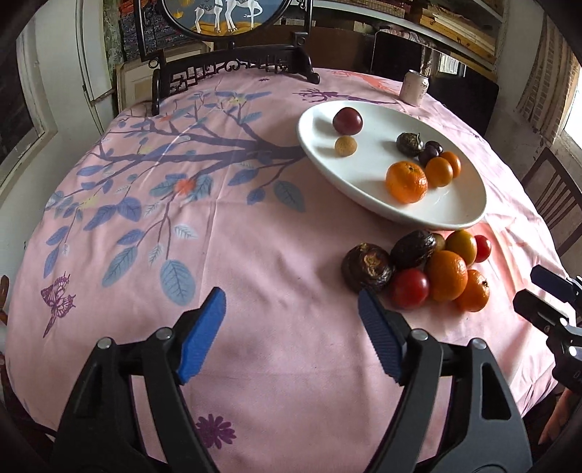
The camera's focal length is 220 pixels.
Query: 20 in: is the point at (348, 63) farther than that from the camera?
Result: yep
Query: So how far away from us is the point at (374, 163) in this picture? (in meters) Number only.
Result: 0.247
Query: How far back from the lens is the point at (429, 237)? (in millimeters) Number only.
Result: 148
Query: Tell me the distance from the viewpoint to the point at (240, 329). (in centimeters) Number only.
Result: 13.6
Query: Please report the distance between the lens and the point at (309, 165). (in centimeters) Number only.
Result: 24.2
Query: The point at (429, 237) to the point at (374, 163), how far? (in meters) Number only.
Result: 0.131
